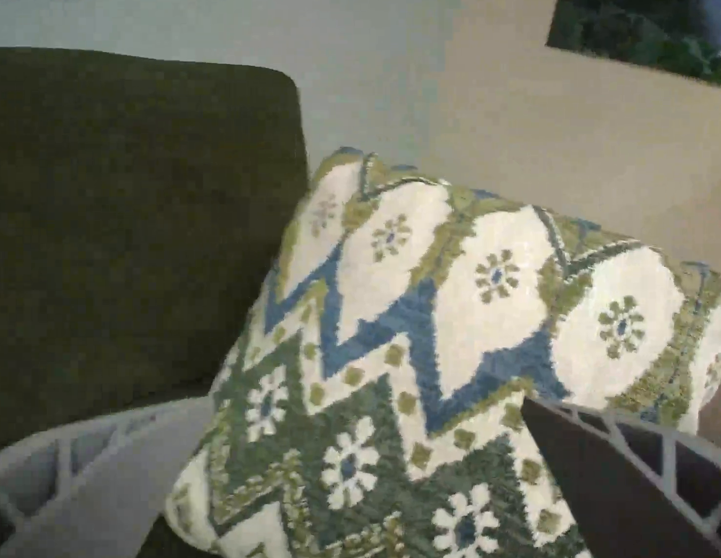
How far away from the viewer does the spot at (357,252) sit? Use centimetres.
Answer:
36.1 centimetres.
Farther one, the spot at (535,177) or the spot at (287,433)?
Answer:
The spot at (535,177).
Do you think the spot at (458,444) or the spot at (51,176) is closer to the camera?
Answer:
The spot at (458,444).
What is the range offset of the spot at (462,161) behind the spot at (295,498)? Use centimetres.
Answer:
129.9 centimetres.
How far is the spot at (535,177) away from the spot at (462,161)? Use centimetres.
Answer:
27.0 centimetres.
